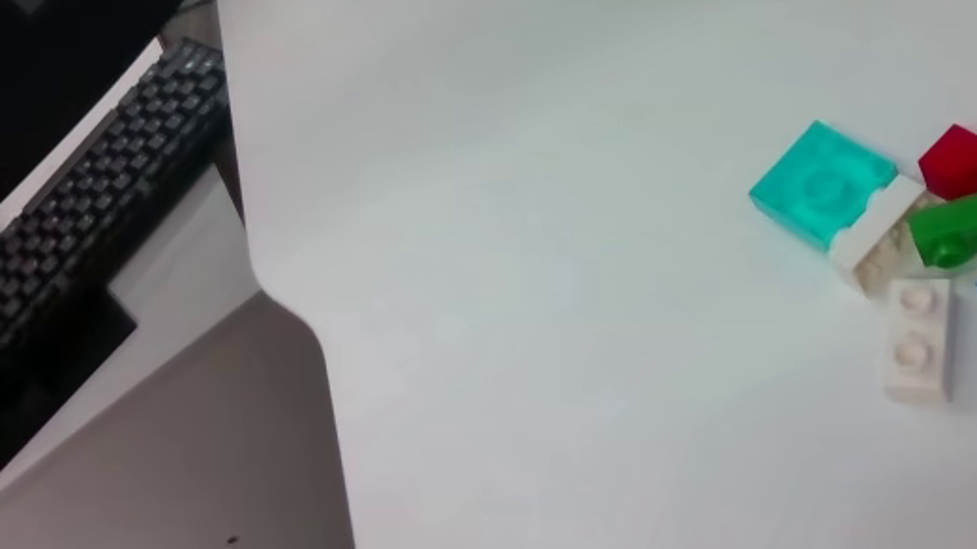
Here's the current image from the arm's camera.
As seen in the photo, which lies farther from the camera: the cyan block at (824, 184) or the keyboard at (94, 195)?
The keyboard.
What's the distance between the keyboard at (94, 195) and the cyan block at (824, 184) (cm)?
66.8 cm.
